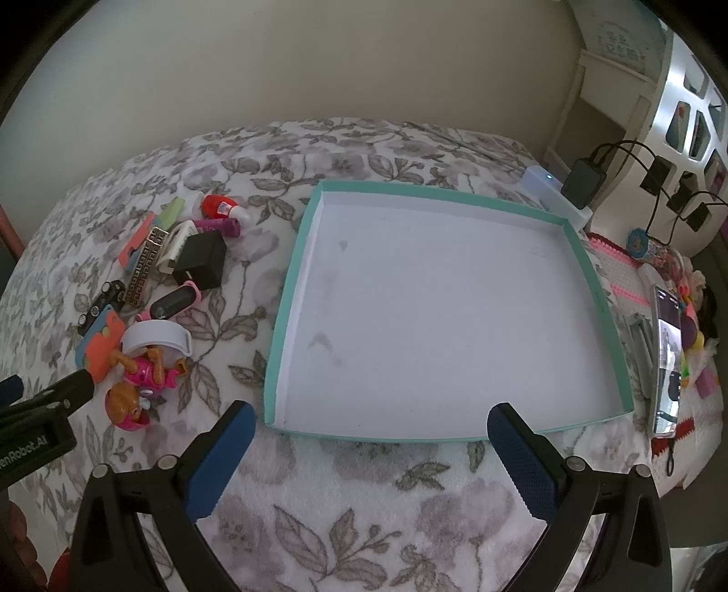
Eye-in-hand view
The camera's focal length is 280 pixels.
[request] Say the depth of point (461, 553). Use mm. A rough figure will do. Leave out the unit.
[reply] 132
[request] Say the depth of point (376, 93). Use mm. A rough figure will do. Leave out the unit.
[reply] 401
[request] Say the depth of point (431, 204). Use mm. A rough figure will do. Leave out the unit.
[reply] 273
